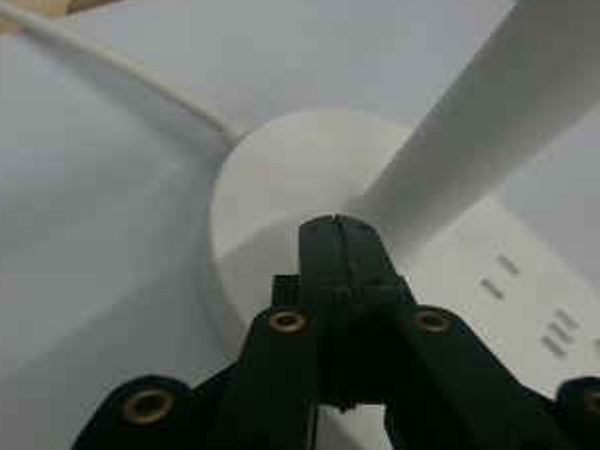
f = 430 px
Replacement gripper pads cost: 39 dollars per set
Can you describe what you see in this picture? A closed black gripper is in front of a white object with a rounded base, a thick slanting post, a cable and several small slots, all on a pale surface.
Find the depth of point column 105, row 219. Roughly 13.6 cm
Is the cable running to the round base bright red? No, it's white.
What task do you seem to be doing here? I seem to be reaching toward the white post and its base with my gripper closed, though the exact goal isn't clear.
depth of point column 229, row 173 Roughly 12.4 cm
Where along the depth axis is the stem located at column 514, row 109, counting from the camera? Roughly 7.6 cm
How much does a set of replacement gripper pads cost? 39 dollars
